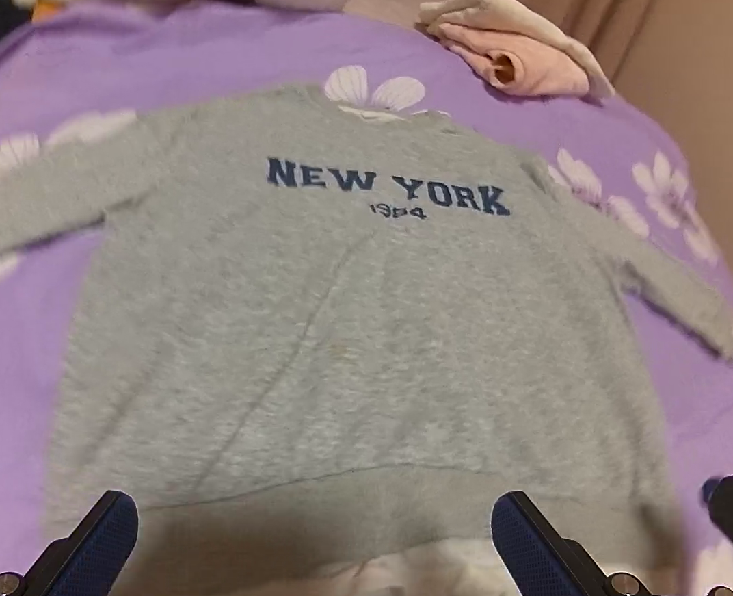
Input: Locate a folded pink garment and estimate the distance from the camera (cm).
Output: <517, 55>, 49.2 cm
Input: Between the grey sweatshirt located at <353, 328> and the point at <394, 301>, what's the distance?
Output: 3.7 cm
